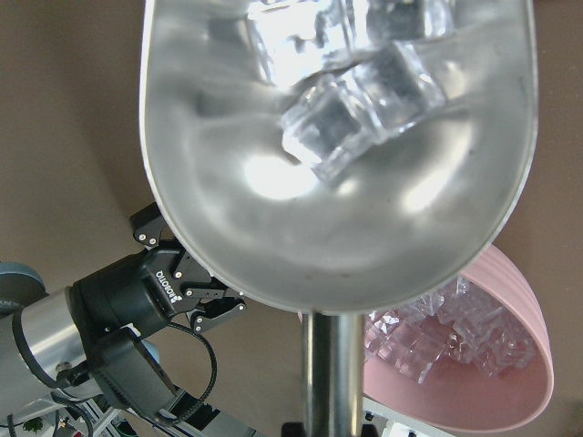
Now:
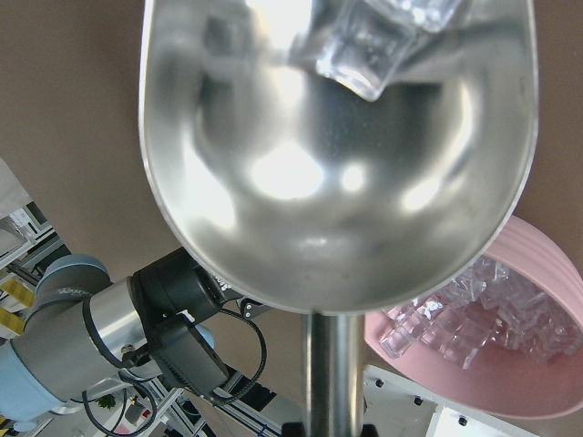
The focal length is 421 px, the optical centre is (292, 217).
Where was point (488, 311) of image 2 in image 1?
[444, 326]
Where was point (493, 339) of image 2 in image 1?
[447, 353]
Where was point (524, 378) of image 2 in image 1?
[476, 392]
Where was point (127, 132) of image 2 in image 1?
[73, 132]
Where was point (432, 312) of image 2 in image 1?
[388, 327]
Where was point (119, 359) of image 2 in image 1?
[53, 378]
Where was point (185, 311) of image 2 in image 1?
[130, 325]
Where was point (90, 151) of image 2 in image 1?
[29, 151]
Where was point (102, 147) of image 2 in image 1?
[43, 147]
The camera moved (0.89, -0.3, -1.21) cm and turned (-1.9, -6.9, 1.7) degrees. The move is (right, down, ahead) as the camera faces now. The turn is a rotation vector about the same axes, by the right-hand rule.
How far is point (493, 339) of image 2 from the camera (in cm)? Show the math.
Same point in image 1: (447, 353)
Lens distortion: small
With the camera's turn undone = (447, 353) rotated by (1.9, 6.9, -1.7) degrees = (510, 339)
Shift in x = 510 − 493 = 17 px
Pixels from centre = 510 − 292 = 218 px
Depth = (focal length × move right − pixels from centre × move ahead) ÷ shift = (421 × 0.89 − 218 × (-1.21)) ÷ 17 = (374.69 − (-263.78)) ÷ 17 = 638.47 ÷ 17 = 37.6 cm
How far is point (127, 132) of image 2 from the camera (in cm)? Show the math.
Same point in image 1: (73, 132)
Lens distortion: small
With the camera's turn undone = (73, 132) rotated by (1.9, 6.9, -1.7) degrees = (130, 128)
Shift in y = 128 − 132 = -4 px, too small to triangulate
Estimated depth ≈ 61.8 cm
